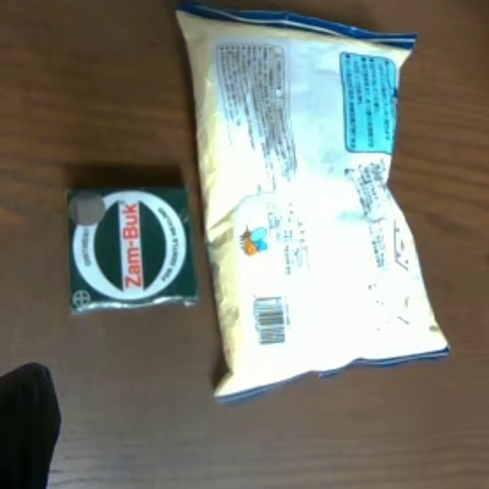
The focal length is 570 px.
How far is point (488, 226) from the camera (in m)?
0.400
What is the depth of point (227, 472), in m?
0.315
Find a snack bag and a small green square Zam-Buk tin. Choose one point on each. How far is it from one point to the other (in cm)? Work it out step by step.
Snack bag: pixel (322, 299), depth: about 30.6 cm
Small green square Zam-Buk tin: pixel (131, 222), depth: about 29.5 cm
Offset across the image: about 10.7 cm
Depth offset = 30.6 - 29.5 = 1.1 cm
Straight-line distance = sqrt(offset across the image^2 + depth offset^2) = sqrt(10.7^2 + 1.1^2) = 10.8 cm
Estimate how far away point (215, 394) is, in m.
0.314
